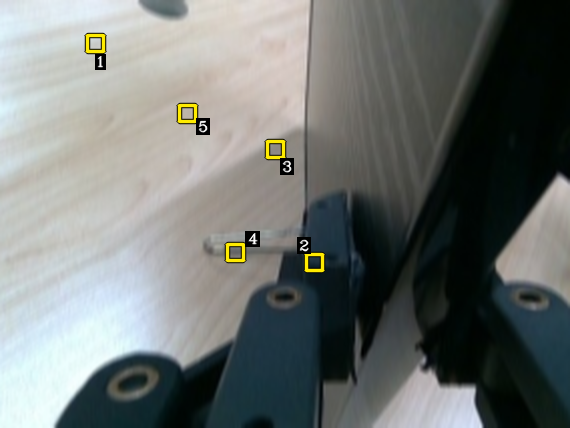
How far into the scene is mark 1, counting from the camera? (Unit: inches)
15.5 in

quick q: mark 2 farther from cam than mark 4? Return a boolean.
false

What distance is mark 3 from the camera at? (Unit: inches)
15.3 in

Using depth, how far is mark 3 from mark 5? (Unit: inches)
3.1 in

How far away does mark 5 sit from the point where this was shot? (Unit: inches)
15.0 in

